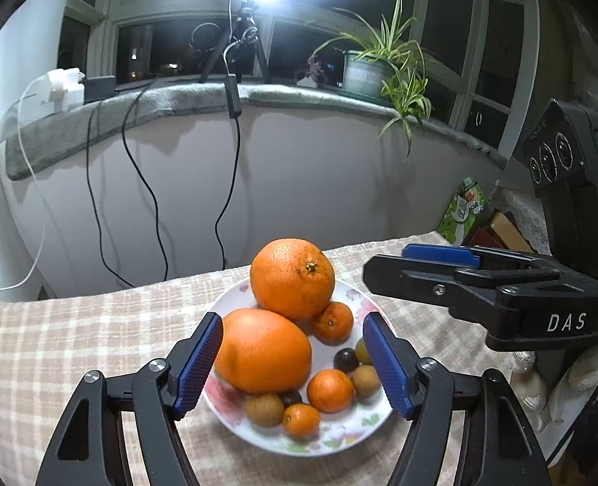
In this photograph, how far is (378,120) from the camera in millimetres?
433

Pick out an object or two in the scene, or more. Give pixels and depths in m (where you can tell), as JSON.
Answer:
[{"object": "green box", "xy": [463, 210], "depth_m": 0.685}, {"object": "potted spider plant", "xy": [382, 67], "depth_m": 0.394}, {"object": "white flowered plate", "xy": [350, 435], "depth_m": 0.133}, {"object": "checked tablecloth", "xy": [59, 345]}]

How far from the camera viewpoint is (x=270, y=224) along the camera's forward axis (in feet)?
1.622

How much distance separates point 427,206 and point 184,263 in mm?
695

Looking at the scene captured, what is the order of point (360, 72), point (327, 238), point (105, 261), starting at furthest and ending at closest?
point (327, 238) > point (360, 72) > point (105, 261)

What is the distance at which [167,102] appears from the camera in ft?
0.858

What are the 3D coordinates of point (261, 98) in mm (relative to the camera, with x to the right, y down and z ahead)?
(-55, -220, 322)

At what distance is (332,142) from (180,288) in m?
0.358

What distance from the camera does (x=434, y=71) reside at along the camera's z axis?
1140mm

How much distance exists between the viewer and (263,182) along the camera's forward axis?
429mm

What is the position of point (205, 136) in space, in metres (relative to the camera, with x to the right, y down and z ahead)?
(-0.142, -0.164, 0.331)

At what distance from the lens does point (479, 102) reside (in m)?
1.292

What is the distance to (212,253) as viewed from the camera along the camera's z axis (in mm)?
477

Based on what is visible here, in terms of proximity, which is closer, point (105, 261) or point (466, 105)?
point (105, 261)

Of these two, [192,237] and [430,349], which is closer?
[430,349]

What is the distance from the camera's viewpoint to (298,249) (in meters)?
0.199

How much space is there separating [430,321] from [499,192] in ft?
3.337

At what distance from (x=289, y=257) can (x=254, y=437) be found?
13.8 cm
